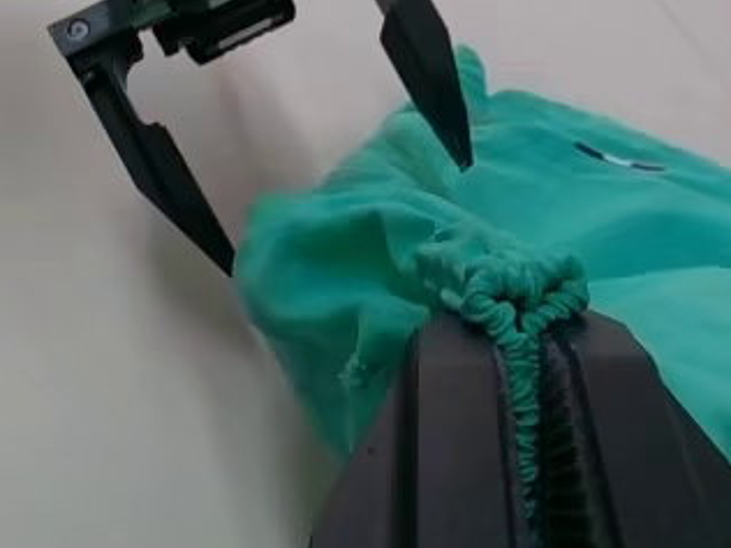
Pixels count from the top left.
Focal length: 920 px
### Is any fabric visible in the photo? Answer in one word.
Yes

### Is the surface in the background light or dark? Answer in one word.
Light

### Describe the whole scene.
A teal-green piece of cloth with a bunched, gathered edge lies over a pale surface. Dark gripper jaws at the bottom of the view hold the gathered part. Another black gripper with two pointed fingers reaches in from the top, close to the cloth.

### Say the depth of the gathered waistband seen at (x=512, y=297). I need it in centimetres. Round it. Leave out the unit.
9

### Which one is closer to the lens, the surface at (x=163, y=165) or the surface at (x=456, y=516), in this image?
surface at (x=456, y=516)

### How far does the camera sit from the surface at (x=574, y=458)? I need it in centimetres. Round it. Leave out the unit.
7

### What's the spatial distance between the surface at (x=665, y=153) and the gathered waistband seen at (x=512, y=297)? I need it in centimetres. Round it. Leave out the unit.
30

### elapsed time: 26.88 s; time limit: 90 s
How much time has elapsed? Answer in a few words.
26.88 s

